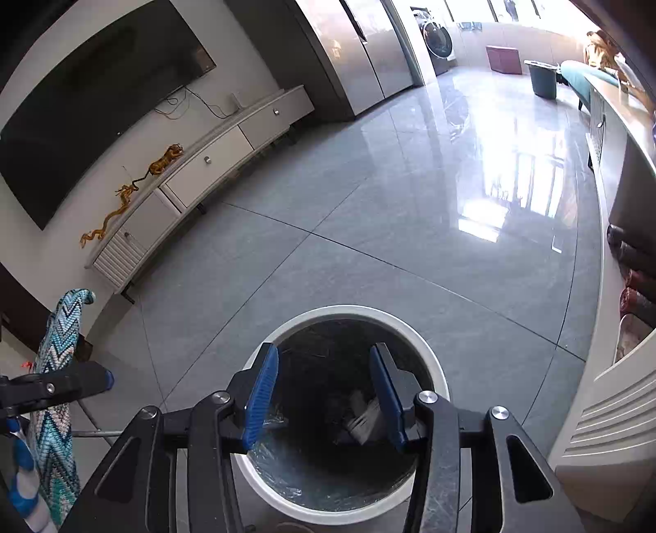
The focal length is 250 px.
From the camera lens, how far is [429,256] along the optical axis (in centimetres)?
61.6

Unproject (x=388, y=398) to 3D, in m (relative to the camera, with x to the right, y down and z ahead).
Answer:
(0.023, 0.040, 0.082)

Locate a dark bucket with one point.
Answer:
[543,80]

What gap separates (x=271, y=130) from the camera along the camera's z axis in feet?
4.64

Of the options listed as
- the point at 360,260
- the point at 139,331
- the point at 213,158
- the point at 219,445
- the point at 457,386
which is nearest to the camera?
the point at 219,445

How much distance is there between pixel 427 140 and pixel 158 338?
4.984 feet

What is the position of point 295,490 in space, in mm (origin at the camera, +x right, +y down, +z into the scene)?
(-31, 230, 211)

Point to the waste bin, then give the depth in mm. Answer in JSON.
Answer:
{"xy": [427, 349], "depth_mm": 230}

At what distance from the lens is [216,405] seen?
7.1 centimetres

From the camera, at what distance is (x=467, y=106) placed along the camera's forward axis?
1105 millimetres

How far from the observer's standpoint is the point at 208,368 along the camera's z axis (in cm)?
68.8

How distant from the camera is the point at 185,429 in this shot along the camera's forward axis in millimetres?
63

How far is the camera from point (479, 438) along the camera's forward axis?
0.06m

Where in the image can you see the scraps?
(363,418)

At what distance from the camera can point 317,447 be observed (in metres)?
0.33

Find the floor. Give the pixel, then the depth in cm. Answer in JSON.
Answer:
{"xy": [369, 213], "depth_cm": 80.5}

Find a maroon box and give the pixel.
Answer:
[504,60]

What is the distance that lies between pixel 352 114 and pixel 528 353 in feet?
5.46

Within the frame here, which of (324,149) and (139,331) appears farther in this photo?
(324,149)

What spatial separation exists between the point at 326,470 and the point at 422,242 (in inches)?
23.30

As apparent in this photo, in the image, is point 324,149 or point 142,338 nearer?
point 142,338

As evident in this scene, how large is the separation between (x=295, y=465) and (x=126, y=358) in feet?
3.80

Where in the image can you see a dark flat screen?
(90, 103)
